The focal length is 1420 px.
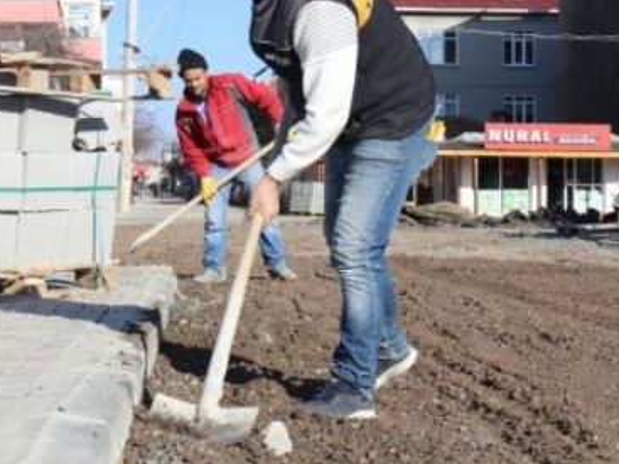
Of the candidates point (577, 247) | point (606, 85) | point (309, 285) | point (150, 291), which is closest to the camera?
point (150, 291)

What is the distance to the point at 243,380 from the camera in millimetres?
6217

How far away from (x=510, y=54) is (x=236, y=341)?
5616cm

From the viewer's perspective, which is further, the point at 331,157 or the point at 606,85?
the point at 606,85

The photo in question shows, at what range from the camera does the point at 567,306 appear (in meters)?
10.4

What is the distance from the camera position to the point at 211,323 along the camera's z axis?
8.47 metres

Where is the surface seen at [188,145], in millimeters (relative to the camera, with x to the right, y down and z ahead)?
(-984, -697, 11501)

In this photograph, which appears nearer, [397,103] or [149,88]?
[397,103]

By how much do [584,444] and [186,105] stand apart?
6.90 m

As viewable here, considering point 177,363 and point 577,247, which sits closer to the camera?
point 177,363

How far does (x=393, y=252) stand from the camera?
19.1 m

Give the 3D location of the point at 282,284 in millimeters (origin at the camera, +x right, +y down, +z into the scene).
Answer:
(-209, 403, 10998)

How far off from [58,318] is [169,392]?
1464 millimetres

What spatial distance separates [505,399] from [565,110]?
2238 inches

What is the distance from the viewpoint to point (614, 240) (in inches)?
892

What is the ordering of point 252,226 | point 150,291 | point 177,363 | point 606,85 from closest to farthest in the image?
point 252,226, point 177,363, point 150,291, point 606,85

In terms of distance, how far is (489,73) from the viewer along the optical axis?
61857 mm

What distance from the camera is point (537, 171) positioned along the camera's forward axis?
4786 cm

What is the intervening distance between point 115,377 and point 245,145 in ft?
21.0

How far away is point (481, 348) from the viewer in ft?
24.9

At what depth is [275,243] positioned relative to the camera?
11.7 meters

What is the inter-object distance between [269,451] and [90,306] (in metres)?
3.21

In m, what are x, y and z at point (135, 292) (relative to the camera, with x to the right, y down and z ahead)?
(-1.07, 0.37, 8.72)
